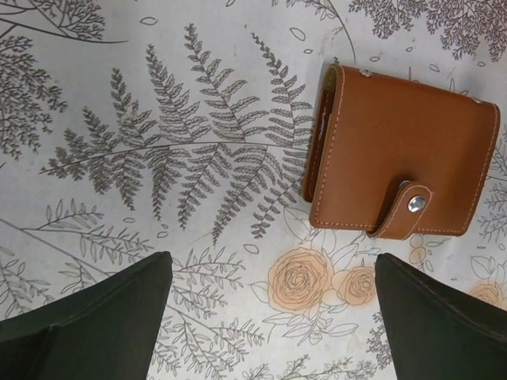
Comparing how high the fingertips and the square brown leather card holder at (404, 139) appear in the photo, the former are lower.
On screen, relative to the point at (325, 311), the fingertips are higher.
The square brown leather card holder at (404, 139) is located 98 millimeters from the end effector's fingertips.
